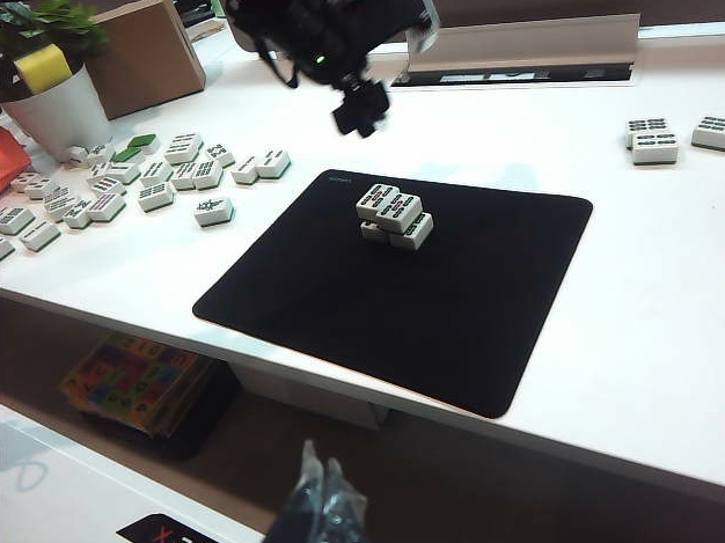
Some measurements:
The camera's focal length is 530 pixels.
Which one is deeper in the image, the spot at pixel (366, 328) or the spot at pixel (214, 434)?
the spot at pixel (214, 434)

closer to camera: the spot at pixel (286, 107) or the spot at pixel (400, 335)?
the spot at pixel (400, 335)

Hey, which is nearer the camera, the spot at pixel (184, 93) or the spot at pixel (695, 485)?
the spot at pixel (695, 485)

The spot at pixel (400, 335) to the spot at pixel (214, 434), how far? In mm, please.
approximately 1021 mm

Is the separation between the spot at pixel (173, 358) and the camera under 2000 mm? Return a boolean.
true

